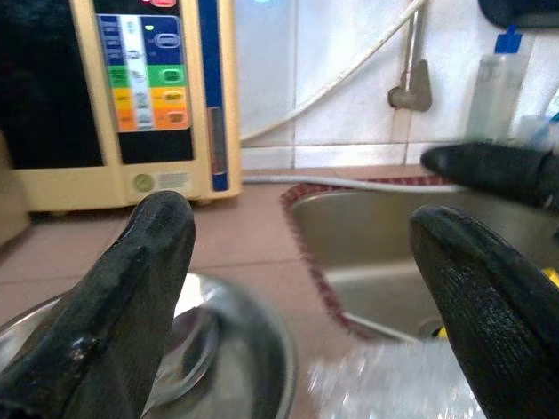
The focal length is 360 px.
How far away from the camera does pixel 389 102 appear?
547mm

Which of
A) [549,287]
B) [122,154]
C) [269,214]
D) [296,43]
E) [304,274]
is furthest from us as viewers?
[296,43]

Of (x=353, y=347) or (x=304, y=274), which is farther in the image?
(x=304, y=274)

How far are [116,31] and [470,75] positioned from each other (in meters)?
0.51

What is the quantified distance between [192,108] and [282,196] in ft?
0.52

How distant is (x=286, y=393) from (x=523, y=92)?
0.63 m

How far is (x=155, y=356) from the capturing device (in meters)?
0.08

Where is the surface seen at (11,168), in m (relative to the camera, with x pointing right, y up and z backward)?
(-0.237, 0.037, -0.317)

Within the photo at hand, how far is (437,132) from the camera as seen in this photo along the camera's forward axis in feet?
1.91

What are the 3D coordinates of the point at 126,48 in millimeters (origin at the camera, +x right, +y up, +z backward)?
(-132, 140, -310)

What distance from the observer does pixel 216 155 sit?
0.36 metres

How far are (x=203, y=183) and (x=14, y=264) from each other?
0.17 m

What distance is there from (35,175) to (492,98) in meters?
0.58

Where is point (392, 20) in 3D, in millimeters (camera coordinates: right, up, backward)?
(160, 268, -503)

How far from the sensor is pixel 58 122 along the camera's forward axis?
31.9cm

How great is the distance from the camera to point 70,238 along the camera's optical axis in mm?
339

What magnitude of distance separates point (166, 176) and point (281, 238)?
0.428 ft

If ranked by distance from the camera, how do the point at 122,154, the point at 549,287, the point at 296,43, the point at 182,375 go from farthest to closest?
the point at 296,43
the point at 122,154
the point at 182,375
the point at 549,287

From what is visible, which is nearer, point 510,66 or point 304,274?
point 304,274

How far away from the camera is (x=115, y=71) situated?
0.31 meters

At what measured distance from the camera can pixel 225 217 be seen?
1.274ft

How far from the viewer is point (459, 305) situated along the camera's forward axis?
0.257ft

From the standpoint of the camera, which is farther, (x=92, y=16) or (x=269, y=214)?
(x=269, y=214)
